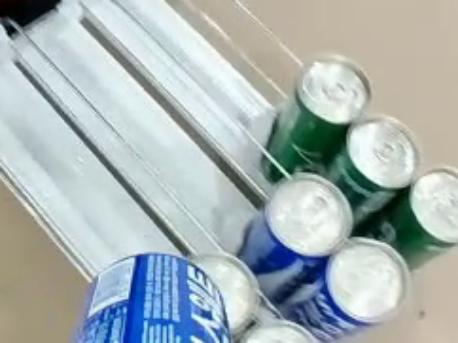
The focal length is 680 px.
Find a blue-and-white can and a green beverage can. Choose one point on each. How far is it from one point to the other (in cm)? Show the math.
Blue-and-white can: pixel (305, 222), depth: about 39.7 cm
Green beverage can: pixel (436, 213), depth: about 40.4 cm
Difference across the image: about 8.9 cm
Depth difference = 40.4 - 39.7 = 0.7 cm
Distance = sqrt(difference across the image^2 + depth difference^2) = sqrt(8.9^2 + 0.7^2) = 8.9 cm
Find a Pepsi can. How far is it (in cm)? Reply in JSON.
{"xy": [360, 292], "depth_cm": 38.6}
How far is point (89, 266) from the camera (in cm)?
52.1
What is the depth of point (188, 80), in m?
0.574
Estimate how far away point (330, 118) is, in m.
0.423
